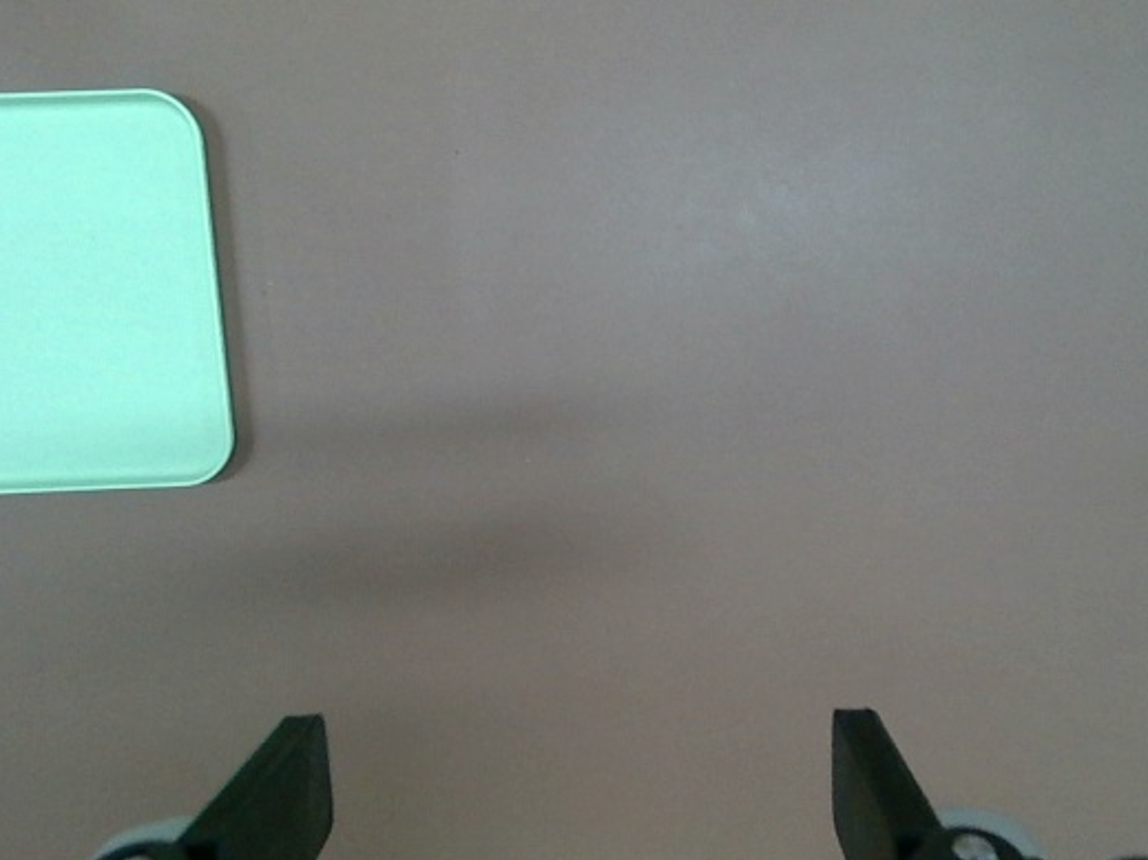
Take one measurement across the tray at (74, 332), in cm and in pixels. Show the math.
True size ≈ 26.7 cm
Edge pixels: (66, 94), (80, 490)
Apparent size = √((80 - 66)² + (490 - 94)²) = 396 px
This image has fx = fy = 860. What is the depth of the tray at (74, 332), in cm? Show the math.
Distance from the camera = focal length × true size / apparent size = 860 × 26.7 / 396 = 58.0 cm
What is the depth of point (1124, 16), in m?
0.57
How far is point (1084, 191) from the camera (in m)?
0.58
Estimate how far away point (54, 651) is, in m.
0.61
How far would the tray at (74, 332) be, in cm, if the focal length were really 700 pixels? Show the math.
Distance from the camera = focal length × true size / apparent size = 700 × 26.7 / 396 = 47.2 cm
